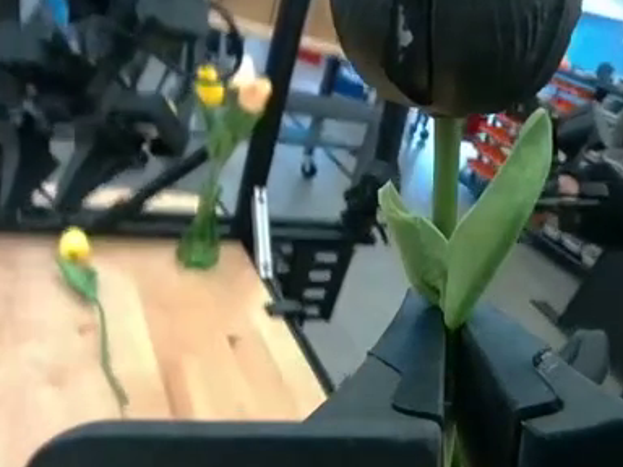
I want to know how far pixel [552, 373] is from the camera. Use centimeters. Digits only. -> 6.5
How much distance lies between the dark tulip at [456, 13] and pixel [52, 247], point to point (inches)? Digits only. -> 33.1
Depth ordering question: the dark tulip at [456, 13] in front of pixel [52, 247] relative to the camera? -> Yes.
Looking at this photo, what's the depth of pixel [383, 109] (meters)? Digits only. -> 1.000
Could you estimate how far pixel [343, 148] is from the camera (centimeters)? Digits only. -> 340.7
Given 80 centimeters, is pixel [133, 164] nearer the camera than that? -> Yes.
